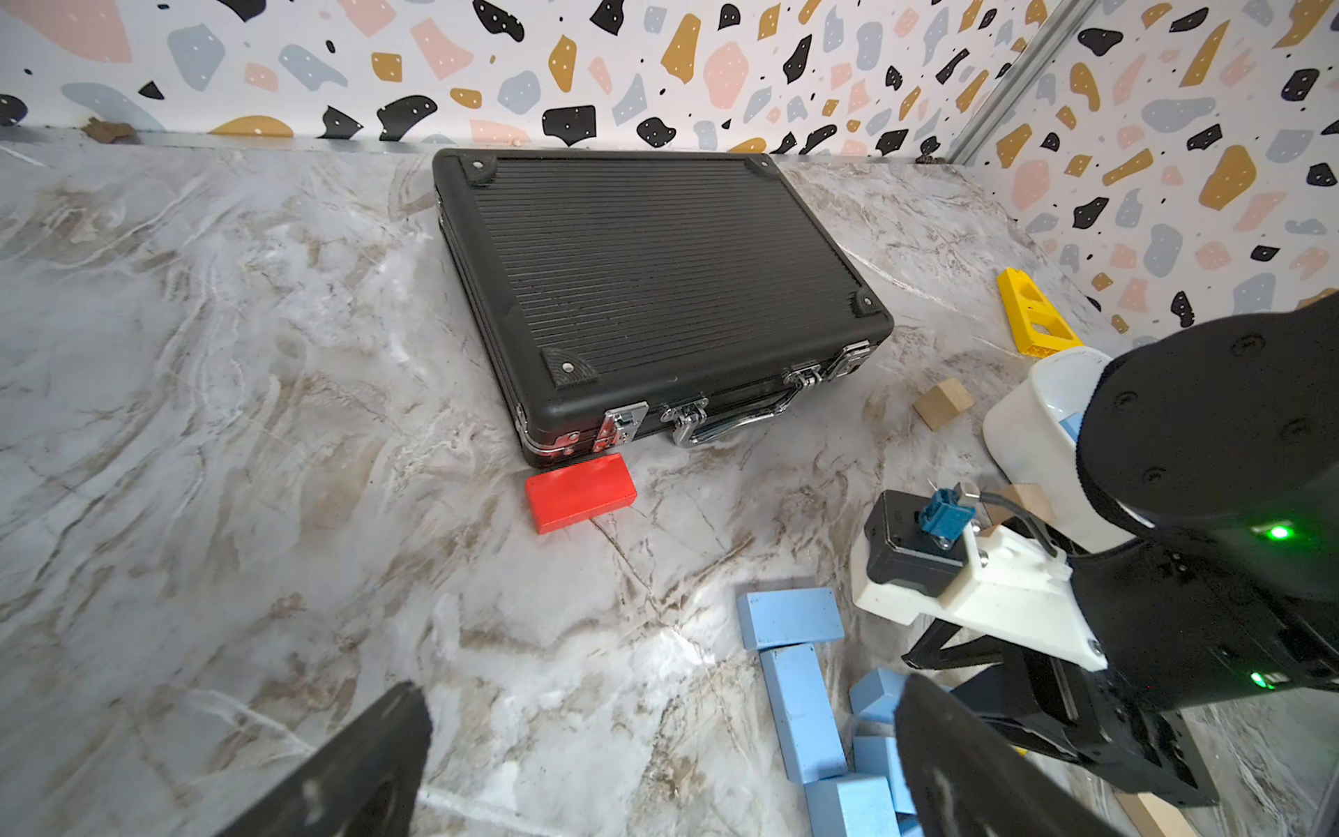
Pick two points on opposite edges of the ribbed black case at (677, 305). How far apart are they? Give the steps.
Actual size ≈ 21.4 cm
Edge pixels: (621, 152), (724, 430)
Apparent size = √((724 − 621)² + (430 − 152)²) = 296 px
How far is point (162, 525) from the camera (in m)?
0.219
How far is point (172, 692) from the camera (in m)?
0.194
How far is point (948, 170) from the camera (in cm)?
71.9
